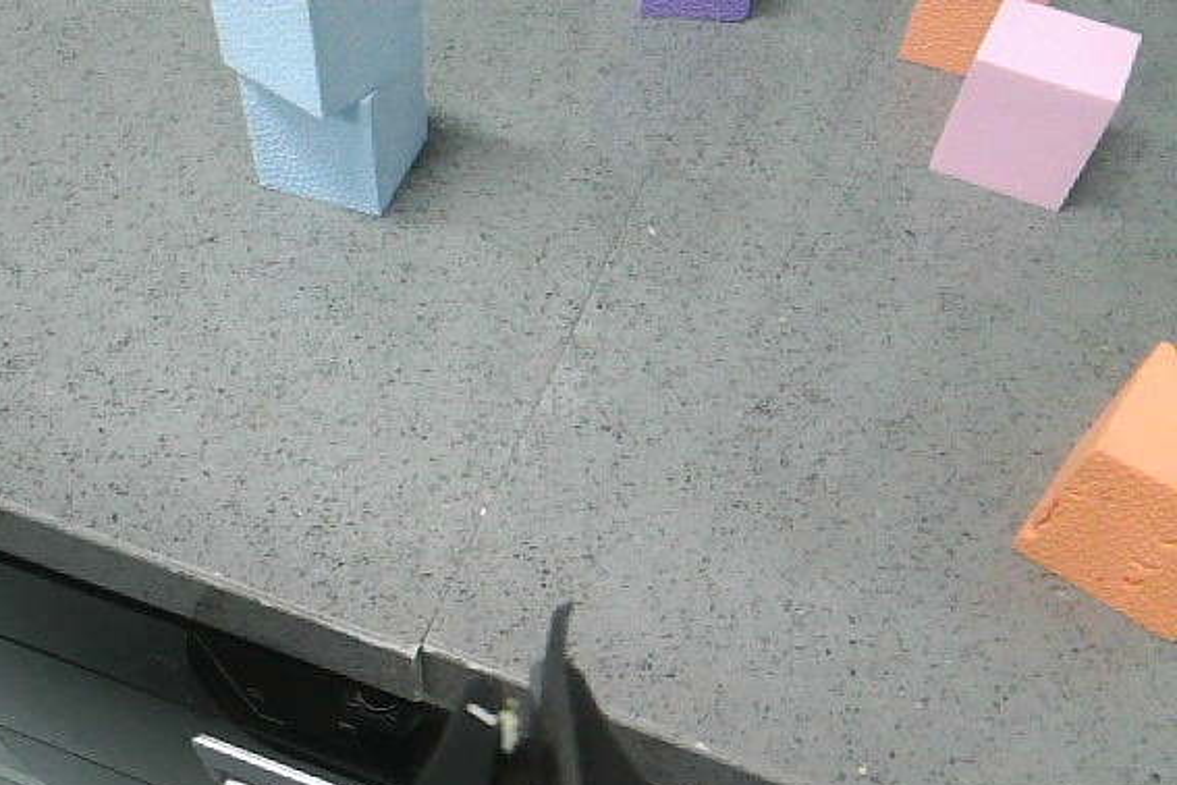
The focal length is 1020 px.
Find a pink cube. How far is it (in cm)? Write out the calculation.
Position in the image: (1034, 102)
Edges: (966, 73), (1104, 131)
Apparent size = sqrt((1104 - 966)**2 + (131 - 73)**2) = 150 px
Real size ~ 6.3 cm
Distance = focal length * real size / apparent size = 1020 * 6.3 / 150 = 42.8 cm
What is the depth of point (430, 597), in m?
0.350
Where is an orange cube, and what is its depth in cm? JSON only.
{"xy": [1117, 509], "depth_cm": 32.9}
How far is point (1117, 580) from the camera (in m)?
0.347
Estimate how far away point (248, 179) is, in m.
0.476
